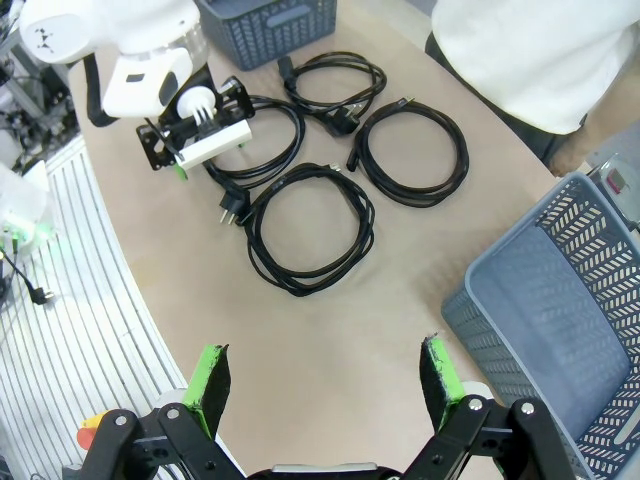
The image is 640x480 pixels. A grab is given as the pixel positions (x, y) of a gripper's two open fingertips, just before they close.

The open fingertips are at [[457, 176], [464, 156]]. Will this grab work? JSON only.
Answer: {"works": false, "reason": "too_narrow"}

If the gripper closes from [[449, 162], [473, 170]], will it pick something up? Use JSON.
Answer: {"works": true}

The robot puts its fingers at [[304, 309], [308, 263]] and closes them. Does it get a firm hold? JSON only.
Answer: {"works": true}

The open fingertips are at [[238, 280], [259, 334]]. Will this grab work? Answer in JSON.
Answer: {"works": false, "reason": "misses"}

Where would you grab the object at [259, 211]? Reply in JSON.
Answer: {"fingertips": [[261, 185], [278, 210]]}

